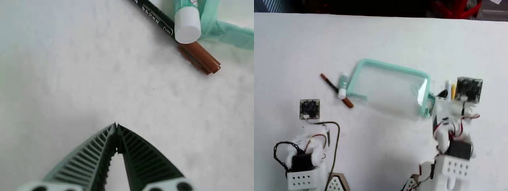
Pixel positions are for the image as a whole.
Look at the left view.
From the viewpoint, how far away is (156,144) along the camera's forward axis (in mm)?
155

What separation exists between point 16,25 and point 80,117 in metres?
0.126

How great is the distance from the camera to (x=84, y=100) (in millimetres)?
165

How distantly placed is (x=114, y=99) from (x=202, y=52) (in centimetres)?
8.9

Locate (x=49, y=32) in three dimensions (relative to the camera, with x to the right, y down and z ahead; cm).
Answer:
(-8.2, -6.4, 18.6)

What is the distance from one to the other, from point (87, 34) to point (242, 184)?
0.191 m

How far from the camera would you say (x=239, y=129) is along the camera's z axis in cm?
15.1

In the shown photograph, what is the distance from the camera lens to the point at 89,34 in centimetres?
18.1

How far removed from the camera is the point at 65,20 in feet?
0.616

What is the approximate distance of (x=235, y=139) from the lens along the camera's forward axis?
0.493 ft

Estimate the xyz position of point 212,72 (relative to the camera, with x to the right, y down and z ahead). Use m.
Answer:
(0.076, -0.019, 0.161)

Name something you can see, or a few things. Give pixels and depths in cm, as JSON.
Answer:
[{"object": "marker", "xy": [172, 35], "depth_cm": 17.1}]

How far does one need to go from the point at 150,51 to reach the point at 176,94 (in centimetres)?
4.8

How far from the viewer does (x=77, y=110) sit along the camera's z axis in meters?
0.163

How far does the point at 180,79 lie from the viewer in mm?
162
